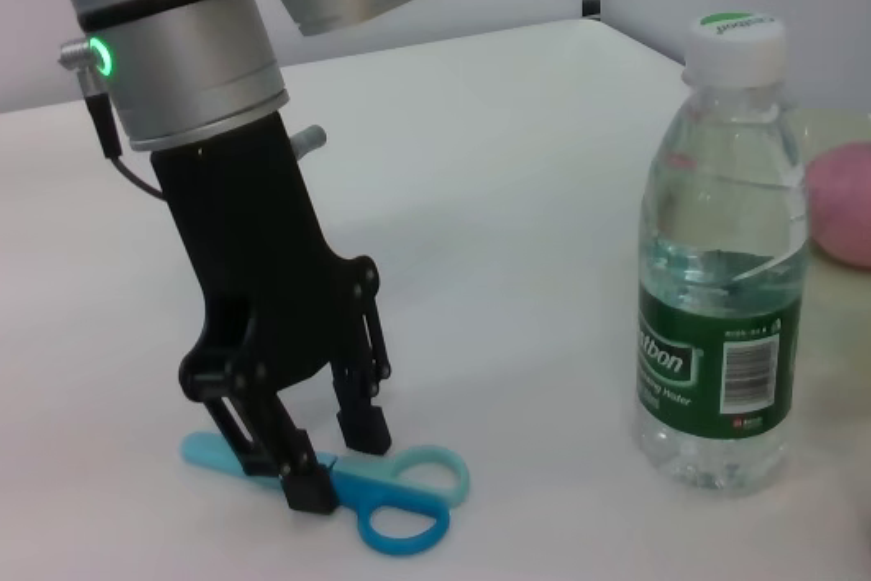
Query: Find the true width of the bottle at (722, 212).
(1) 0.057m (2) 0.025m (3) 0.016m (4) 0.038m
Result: (1)
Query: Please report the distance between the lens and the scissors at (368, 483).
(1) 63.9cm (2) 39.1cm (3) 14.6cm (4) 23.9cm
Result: (2)
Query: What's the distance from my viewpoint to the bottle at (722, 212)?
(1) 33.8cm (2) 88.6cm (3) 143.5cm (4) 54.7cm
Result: (1)
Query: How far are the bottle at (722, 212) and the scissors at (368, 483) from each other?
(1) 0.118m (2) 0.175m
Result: (2)
